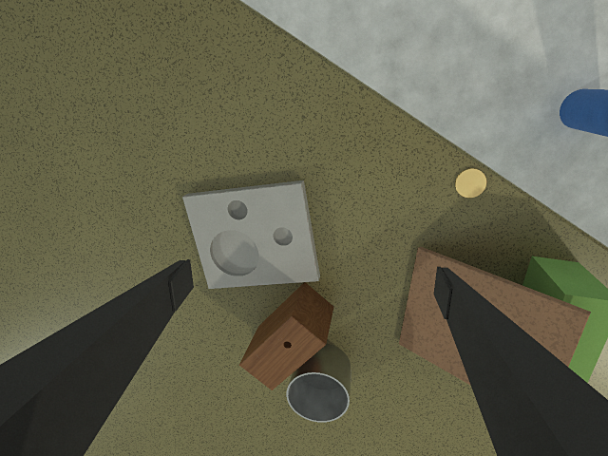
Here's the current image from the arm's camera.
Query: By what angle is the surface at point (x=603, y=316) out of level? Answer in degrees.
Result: 0
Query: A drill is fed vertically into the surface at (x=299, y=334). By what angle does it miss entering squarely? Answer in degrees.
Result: 0
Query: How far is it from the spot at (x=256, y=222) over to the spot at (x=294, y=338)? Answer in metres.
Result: 0.09
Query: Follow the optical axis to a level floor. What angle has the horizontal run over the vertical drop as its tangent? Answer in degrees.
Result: 24
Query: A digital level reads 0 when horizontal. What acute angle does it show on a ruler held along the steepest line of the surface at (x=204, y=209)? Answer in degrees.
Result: 0
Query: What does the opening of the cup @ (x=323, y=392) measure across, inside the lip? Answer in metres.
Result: 0.05
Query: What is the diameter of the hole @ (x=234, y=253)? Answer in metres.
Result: 0.04
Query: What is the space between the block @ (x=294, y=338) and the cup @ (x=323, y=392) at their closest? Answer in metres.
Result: 0.01
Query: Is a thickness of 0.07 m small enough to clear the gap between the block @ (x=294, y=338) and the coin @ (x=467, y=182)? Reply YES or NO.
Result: YES.
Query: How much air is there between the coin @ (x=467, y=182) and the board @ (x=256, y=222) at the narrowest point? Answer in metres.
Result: 0.11
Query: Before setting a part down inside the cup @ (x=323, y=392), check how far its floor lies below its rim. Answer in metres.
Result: 0.03
